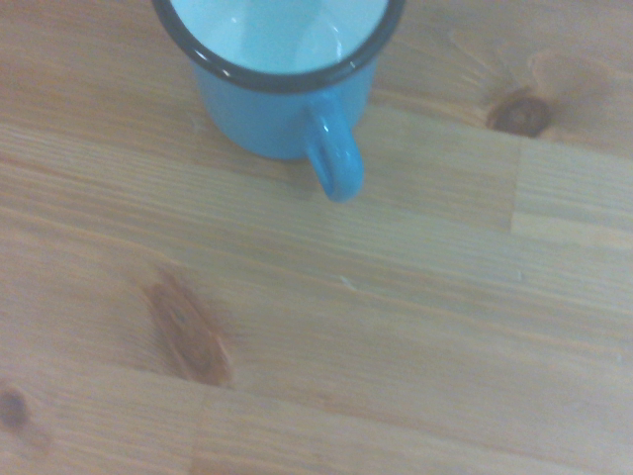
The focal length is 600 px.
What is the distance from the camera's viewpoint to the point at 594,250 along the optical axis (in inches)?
10.96

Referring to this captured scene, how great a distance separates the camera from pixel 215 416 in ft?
0.835

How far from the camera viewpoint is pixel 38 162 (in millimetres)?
276

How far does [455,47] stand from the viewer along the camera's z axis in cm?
29.7

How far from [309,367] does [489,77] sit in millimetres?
165

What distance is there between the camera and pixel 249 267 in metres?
0.268

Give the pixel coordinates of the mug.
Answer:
(282,94)

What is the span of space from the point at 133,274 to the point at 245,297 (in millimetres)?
51

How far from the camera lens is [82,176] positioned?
0.274 meters

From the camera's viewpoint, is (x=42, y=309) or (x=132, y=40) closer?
(x=42, y=309)

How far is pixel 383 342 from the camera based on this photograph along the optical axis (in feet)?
0.866

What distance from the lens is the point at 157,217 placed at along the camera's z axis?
272 mm

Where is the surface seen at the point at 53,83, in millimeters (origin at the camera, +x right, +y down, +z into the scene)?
(-122, -76, 284)

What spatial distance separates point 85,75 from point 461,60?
18.1 centimetres

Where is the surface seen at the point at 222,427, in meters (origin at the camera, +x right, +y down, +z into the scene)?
(-0.039, 0.077, 0.254)

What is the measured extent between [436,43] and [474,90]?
0.100 ft

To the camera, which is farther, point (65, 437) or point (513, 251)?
point (513, 251)
